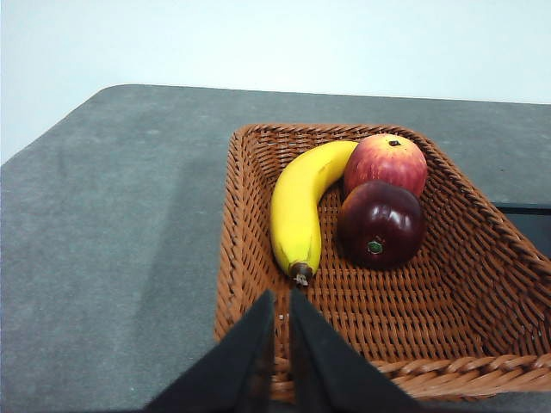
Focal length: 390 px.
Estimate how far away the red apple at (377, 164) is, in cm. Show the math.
True size ≈ 6.6 cm
Endpoints: (347, 164), (426, 165)
Size in pixels = √((426 − 347)² + (165 − 164)²) = 79 px
Distance from the camera = focal length × true size ÷ size in pixels = 390 × 6.6 ÷ 79 = 32.6 cm
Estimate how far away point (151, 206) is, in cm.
37.4
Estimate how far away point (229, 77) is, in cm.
69.4
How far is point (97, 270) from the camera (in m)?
0.297
